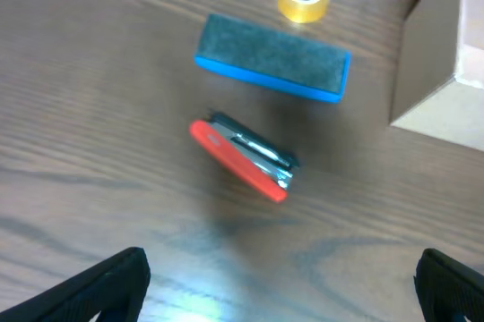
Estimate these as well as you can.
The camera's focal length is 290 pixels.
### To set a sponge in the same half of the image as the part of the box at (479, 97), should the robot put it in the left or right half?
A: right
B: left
A: right

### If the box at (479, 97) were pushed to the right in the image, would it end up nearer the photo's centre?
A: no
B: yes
A: no

